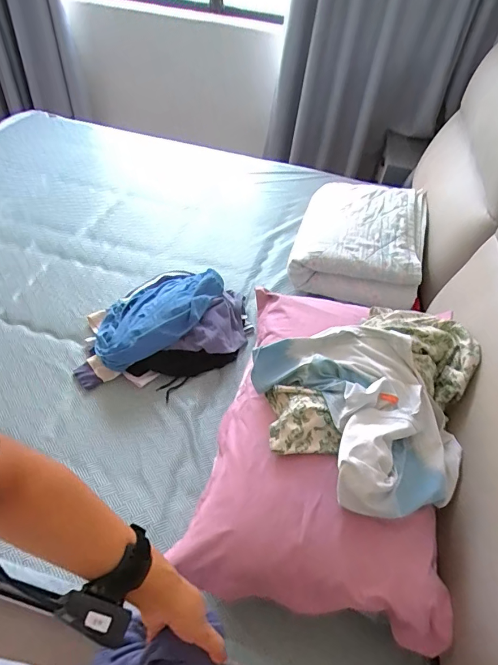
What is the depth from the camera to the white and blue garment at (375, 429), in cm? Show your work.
Opposite edges: (318, 333), (403, 517)
Real span across the line of sight ~ 37.7 cm
Apparent span = sqrt((403 - 318)**2 + (517 - 333)**2) = 203 px
Focal length ~ 410 px
Depth = focal length * real span / apparent span = 410 * 37.7 / 203 = 76.1 cm
